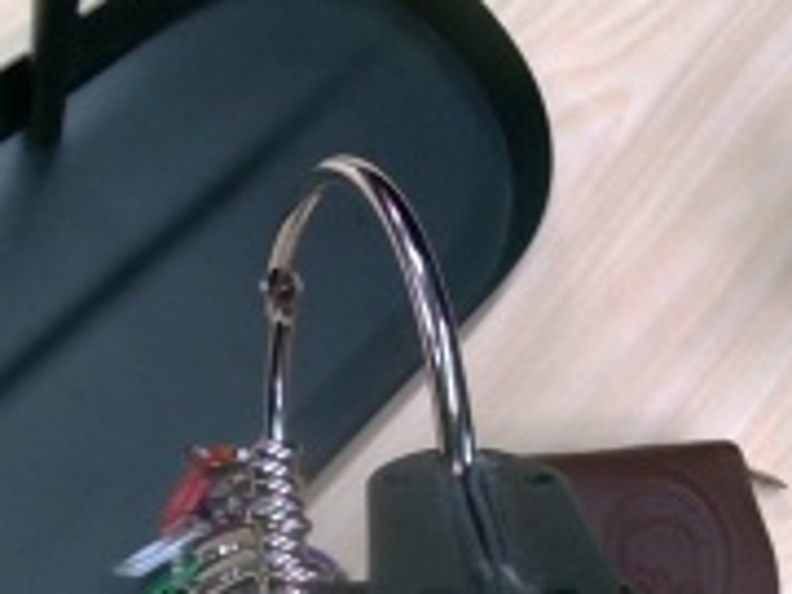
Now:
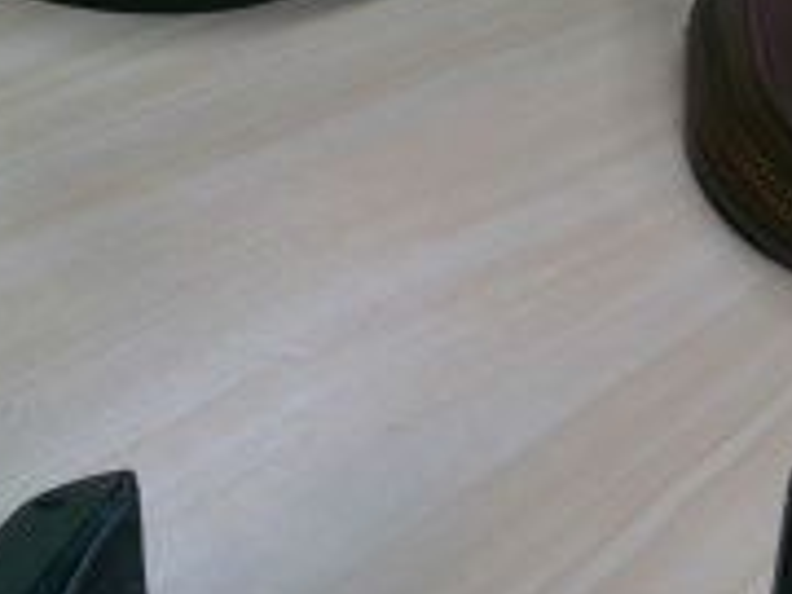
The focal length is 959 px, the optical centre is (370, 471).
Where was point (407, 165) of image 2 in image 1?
out of view
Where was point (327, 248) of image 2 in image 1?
out of view
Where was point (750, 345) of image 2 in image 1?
out of view
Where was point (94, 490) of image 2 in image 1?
on the gripper
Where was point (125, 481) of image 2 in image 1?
on the gripper
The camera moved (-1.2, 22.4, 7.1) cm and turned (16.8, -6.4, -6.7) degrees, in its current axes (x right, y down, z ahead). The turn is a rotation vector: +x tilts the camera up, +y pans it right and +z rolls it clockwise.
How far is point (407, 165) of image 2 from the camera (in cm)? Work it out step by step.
Same point in image 1: out of view, so can't triangulate
Depth ≈ 20.3 cm
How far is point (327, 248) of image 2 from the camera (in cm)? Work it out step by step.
Same point in image 1: out of view, so can't triangulate
Depth ≈ 18.8 cm
